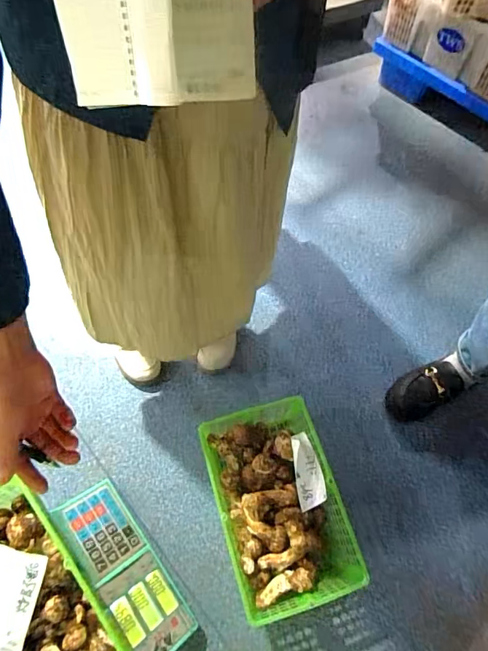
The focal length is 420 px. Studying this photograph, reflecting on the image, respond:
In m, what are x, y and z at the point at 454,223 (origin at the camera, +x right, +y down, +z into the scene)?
(0.572, -0.277, 1.147)

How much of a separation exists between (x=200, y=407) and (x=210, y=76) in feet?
2.186

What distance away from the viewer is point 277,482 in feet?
2.669

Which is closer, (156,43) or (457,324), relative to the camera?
(156,43)

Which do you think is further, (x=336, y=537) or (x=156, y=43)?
(x=336, y=537)

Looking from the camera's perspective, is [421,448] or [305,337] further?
[305,337]

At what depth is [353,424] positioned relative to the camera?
0.912 meters

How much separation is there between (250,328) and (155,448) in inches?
13.40

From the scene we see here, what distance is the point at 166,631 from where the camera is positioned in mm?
691

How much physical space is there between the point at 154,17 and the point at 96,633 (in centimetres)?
75.5

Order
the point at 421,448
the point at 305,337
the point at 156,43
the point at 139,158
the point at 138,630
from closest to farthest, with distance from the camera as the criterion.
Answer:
the point at 156,43, the point at 139,158, the point at 138,630, the point at 421,448, the point at 305,337

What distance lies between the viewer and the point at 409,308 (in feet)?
3.388

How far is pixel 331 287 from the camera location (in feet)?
3.478

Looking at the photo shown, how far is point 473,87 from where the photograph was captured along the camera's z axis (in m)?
1.150

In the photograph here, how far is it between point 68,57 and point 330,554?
856 mm

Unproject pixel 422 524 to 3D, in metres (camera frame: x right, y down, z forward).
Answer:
(0.350, 0.392, 0.829)

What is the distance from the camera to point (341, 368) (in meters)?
0.974

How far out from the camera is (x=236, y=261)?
27.12 inches

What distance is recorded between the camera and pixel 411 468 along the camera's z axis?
0.878 meters

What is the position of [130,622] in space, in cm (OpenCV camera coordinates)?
(-18.2, 47.8, 67.7)

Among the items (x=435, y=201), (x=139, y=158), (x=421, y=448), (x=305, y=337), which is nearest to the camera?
(x=139, y=158)

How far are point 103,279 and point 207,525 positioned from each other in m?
0.511

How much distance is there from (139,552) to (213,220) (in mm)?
591
